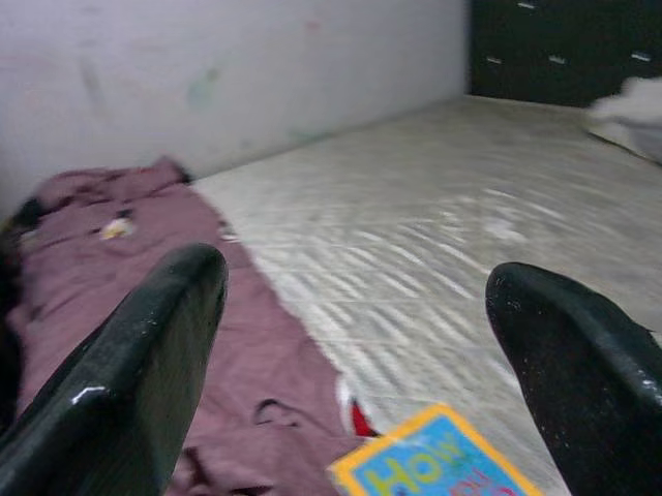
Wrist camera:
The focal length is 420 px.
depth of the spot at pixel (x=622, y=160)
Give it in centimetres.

~101.3 centimetres

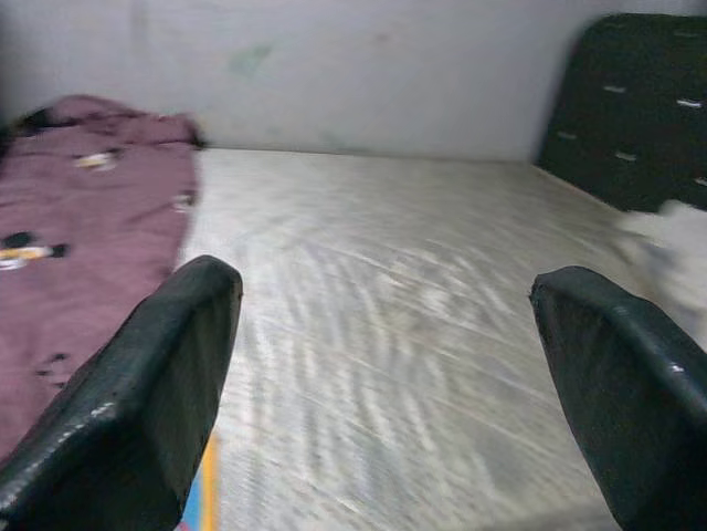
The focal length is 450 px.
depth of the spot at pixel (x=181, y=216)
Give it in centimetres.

~95.2 centimetres

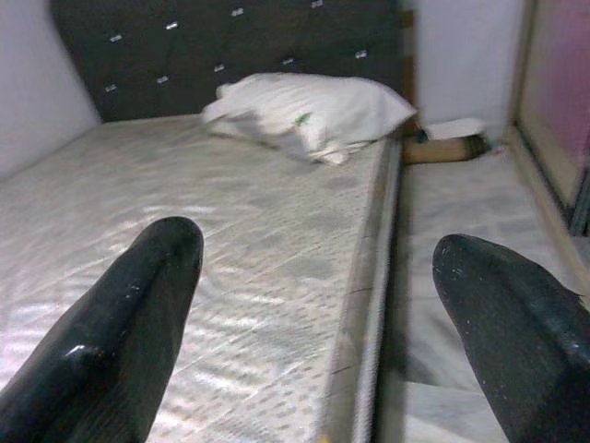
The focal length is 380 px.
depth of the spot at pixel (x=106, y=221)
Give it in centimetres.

~91.4 centimetres

